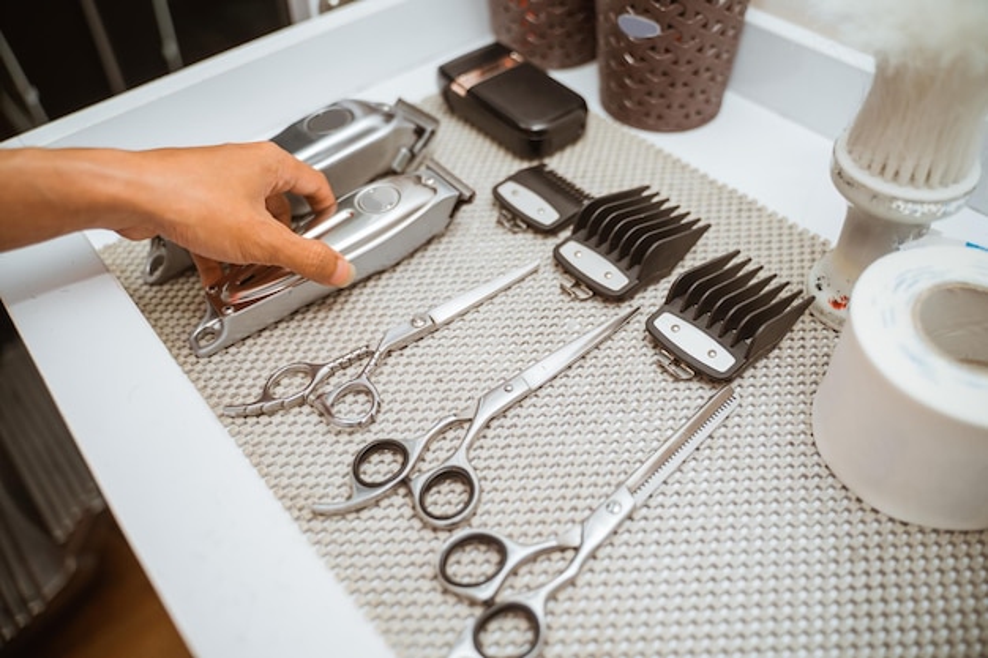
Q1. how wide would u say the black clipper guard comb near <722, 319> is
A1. 46 mm

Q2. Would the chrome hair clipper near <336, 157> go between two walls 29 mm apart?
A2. no

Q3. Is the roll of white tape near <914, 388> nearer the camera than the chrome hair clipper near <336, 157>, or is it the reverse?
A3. the roll of white tape

